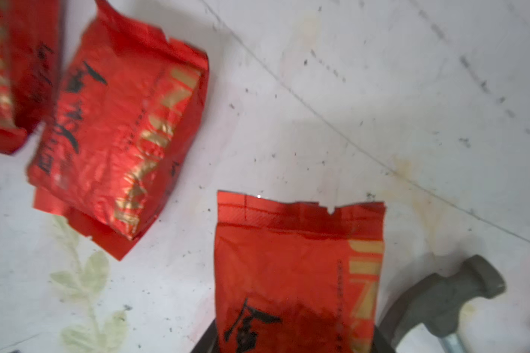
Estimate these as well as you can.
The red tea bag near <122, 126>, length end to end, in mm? close to 91 mm
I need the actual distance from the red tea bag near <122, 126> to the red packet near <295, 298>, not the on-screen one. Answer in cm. They're about 9.3 cm apart.
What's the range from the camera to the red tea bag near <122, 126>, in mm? Estimated at 102 mm.
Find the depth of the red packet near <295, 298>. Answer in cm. Approximately 6.4 cm.
